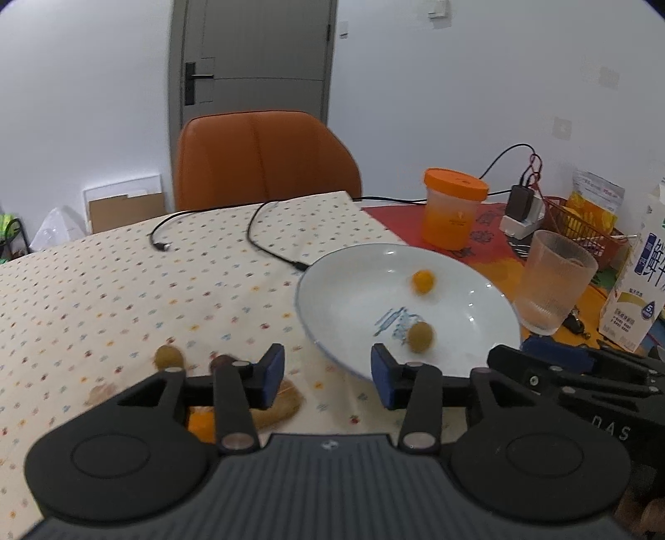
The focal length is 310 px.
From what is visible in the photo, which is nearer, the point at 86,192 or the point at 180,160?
the point at 180,160

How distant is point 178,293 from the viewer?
0.968 feet

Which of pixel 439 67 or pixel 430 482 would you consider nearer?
pixel 430 482

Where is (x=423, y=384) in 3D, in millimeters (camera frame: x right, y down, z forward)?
(29, 33, 88)

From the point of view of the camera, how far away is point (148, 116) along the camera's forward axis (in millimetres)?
1188

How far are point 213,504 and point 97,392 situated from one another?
8.15 inches

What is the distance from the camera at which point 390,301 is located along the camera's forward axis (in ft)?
1.01

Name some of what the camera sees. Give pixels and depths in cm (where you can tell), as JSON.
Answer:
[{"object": "green fruit", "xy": [168, 357], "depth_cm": 20.4}, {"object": "green-brown fruit", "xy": [421, 337], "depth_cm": 24.4}, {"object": "brown fruit", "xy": [222, 362]}, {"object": "orange chair", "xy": [266, 162], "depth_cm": 66.0}, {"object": "white plate", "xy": [324, 299], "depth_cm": 27.6}, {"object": "milk carton", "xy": [640, 283]}]

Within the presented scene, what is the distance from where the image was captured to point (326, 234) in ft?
1.42

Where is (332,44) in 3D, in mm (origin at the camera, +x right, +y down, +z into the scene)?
(17, -1274, 1343)

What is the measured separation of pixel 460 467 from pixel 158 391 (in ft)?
0.28

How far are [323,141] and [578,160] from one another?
2.078ft

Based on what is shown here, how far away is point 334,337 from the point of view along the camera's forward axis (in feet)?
0.82

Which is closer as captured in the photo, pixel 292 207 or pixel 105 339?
pixel 105 339

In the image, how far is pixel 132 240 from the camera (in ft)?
1.26

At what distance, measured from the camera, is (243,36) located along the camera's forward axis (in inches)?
45.47

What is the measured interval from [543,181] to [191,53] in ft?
5.09

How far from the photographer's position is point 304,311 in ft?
0.78
